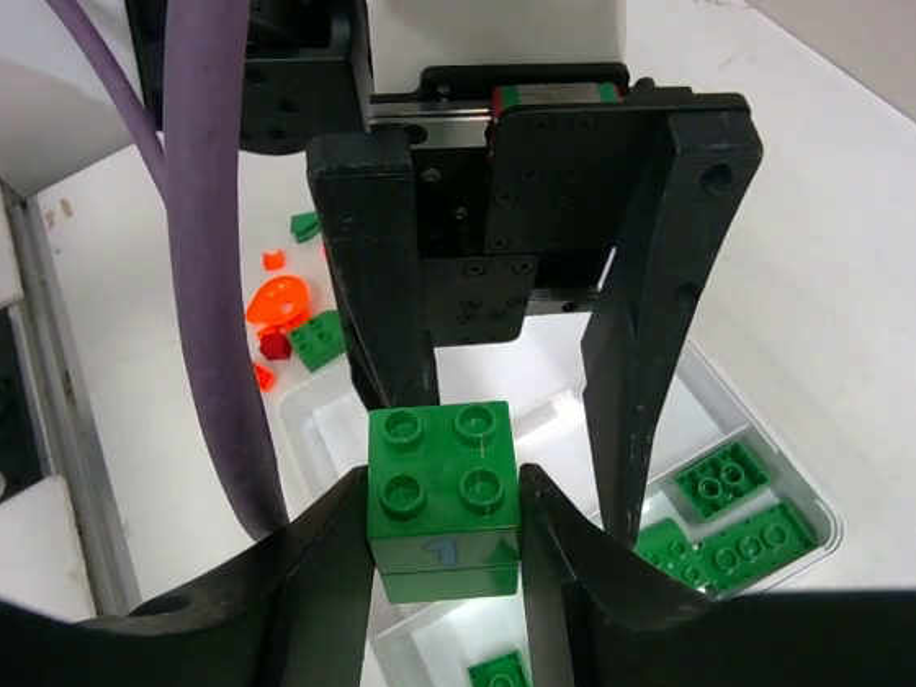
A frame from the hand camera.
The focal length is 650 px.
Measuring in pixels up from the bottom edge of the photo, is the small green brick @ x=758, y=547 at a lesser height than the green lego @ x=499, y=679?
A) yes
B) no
B
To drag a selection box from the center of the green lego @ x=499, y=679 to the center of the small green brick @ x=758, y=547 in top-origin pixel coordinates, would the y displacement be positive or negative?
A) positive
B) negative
B
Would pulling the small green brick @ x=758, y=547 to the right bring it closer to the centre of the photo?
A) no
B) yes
A
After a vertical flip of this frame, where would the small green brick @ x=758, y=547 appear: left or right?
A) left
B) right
B
